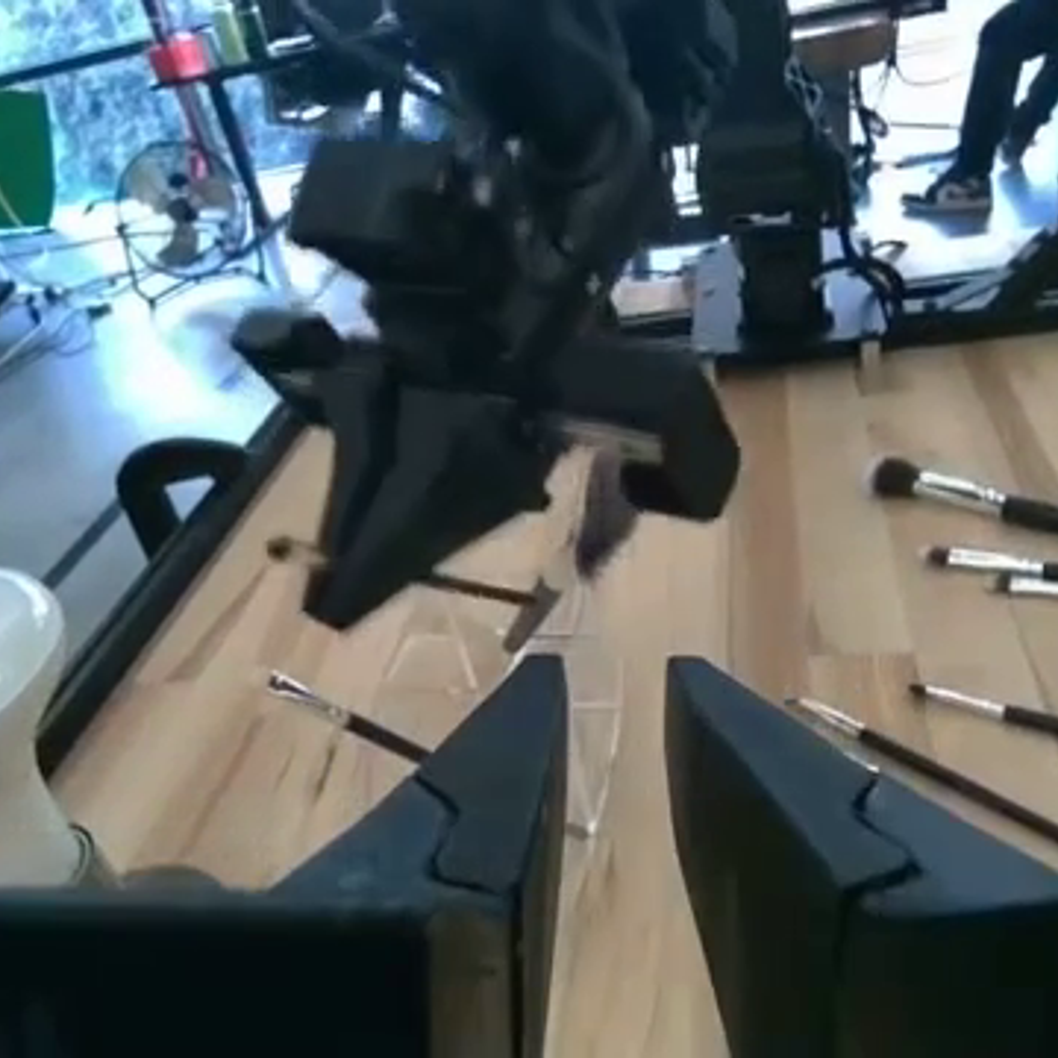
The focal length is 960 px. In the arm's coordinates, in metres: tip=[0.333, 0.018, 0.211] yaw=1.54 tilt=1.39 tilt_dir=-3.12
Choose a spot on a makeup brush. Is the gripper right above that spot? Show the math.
Makeup brush: pixel (900, 480)
Going straight down, the gripper lands: below the picture
Gap right in the picture ≈ 0.135 m
Gap up in the picture ≈ 0.356 m
Picture right, in the arm's axes = (cos(yaw), sin(yaw)) = (cos(1.54), sin(1.54)) = (0.031, 1.000)
Picture up, in the arm's axes = (-sin(yaw), cos(yaw)) = (-1.000, 0.031)
Move = gap right × picture right + gap up × picture up = 0.135 × (0.031, 1.000) + 0.356 × (-1.000, 0.031) = (-0.352, 0.146) m
New position = tip + move = (0.333, 0.018) + (-0.352, 0.146) = (-0.019, 0.164) m
Distance to move = √((-0.352)² + 0.146²) = 0.381 m
Lined up (within 0.02 m)? 0.381 ≥ 0.02, so no
